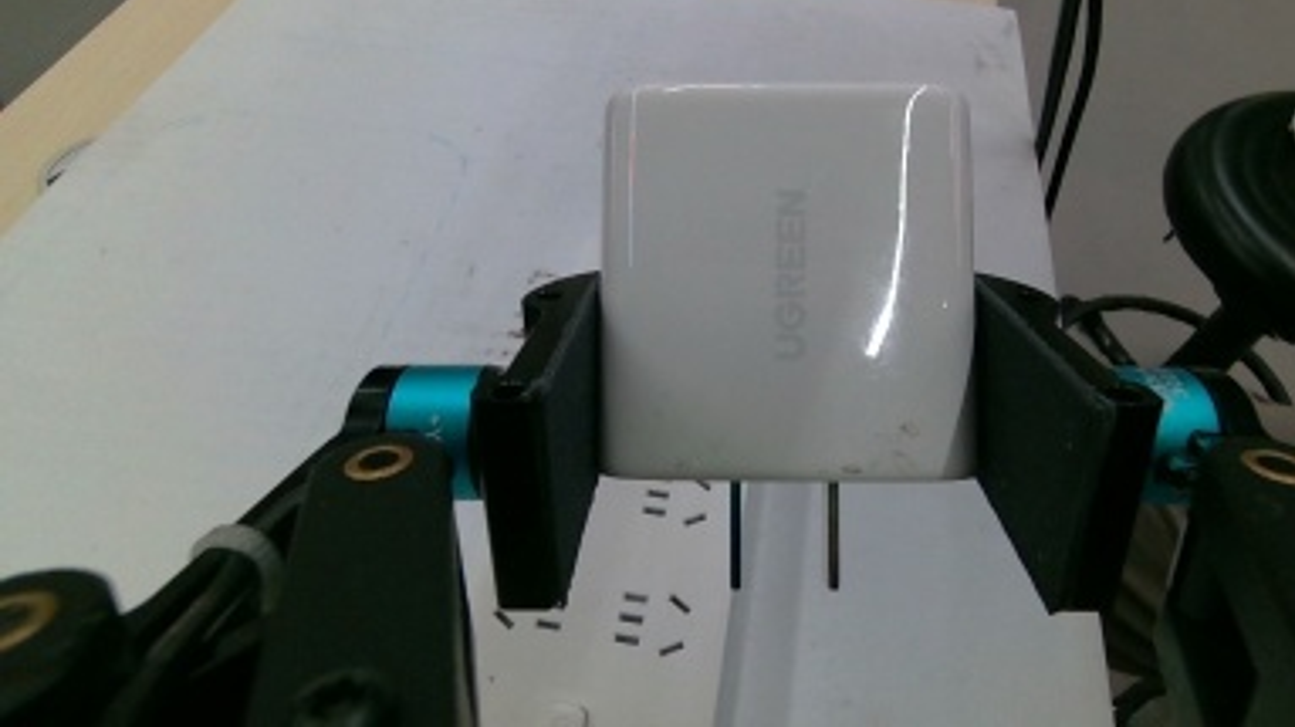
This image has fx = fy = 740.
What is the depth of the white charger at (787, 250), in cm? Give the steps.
Physical span ~ 4.8 cm
Endpoints: (787, 86), (787, 478)
Span in the image = 478 - 86 = 392 px
Distance from the camera = focal length * physical span / span in the image = 740 * 4.8 / 392 = 9.1 cm
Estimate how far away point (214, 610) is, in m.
0.062
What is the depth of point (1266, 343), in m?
1.121
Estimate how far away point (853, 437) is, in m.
0.091
